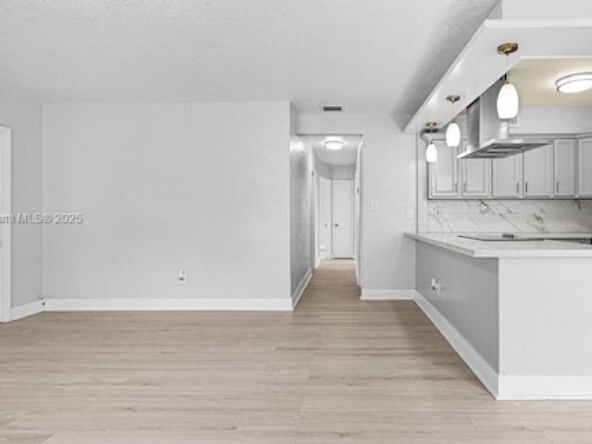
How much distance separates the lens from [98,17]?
2.96m

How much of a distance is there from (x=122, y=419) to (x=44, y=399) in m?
0.65

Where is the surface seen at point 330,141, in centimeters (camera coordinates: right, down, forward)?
(61, -137, 701)

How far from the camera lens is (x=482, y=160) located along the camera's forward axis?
5089mm

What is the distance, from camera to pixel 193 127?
507cm

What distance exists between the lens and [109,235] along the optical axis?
17.1 feet

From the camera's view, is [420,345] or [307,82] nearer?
[420,345]

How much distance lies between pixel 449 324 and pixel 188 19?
3.12 metres

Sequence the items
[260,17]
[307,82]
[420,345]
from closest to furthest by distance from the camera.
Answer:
[260,17] < [420,345] < [307,82]

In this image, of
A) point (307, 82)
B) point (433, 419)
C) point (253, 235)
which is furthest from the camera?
point (253, 235)

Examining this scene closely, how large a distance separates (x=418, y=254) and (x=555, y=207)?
1925 millimetres

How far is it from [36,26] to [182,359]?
2.61 m

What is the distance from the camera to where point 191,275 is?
16.7ft

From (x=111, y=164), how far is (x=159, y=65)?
70.7 inches

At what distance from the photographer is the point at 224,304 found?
5005 millimetres

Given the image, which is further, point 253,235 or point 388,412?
point 253,235

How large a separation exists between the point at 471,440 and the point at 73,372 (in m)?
2.62

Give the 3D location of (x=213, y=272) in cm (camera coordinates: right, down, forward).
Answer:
(-95, 59, 505)

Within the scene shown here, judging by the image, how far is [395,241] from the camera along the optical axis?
537 cm

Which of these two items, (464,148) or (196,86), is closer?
(464,148)

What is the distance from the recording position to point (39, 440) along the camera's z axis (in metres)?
2.15

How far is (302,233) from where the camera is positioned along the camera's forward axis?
633 cm

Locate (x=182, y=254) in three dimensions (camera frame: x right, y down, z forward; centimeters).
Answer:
(-130, 38, 510)
